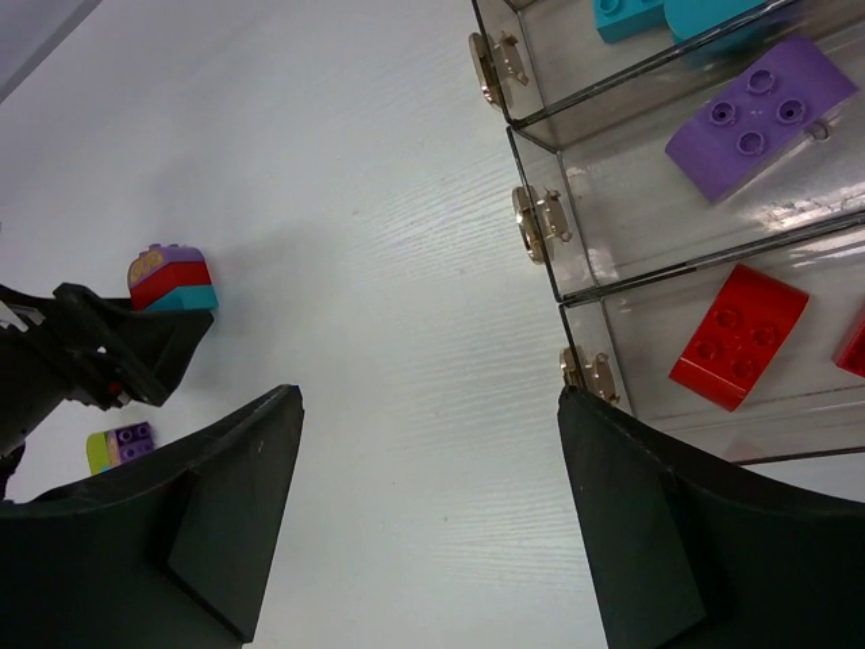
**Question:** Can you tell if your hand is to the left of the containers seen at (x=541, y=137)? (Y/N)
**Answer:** Y

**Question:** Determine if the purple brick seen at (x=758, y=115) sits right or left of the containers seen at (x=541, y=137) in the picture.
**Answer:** right

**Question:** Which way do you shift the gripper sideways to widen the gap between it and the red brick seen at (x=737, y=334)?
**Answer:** left

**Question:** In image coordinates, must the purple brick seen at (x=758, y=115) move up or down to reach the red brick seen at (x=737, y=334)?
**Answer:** down

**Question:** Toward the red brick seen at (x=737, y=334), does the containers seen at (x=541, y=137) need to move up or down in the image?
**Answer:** down

